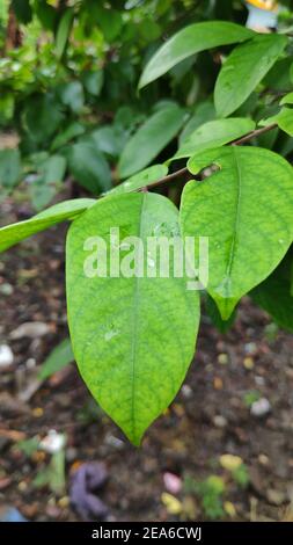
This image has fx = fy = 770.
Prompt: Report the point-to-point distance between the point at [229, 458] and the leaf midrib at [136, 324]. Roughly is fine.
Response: They're about 55 cm apart.

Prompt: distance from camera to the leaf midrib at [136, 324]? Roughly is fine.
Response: Roughly 28 cm.

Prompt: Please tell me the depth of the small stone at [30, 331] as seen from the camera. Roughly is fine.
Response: Around 98 cm.

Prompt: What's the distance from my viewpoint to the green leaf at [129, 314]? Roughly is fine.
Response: 28 cm, roughly.

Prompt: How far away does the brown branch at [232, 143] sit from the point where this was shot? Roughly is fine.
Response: That's 36 cm.

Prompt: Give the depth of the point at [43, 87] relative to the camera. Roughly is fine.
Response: Around 65 cm.

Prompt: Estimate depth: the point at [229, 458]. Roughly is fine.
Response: It's 80 cm away.

